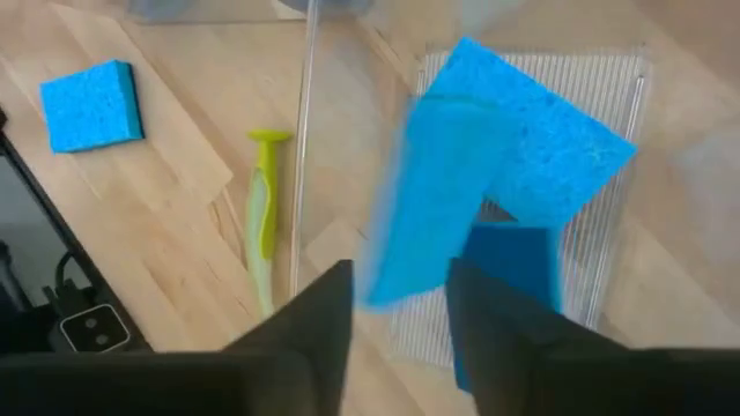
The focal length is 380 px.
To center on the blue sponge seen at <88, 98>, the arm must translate left.
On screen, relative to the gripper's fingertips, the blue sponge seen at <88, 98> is higher.
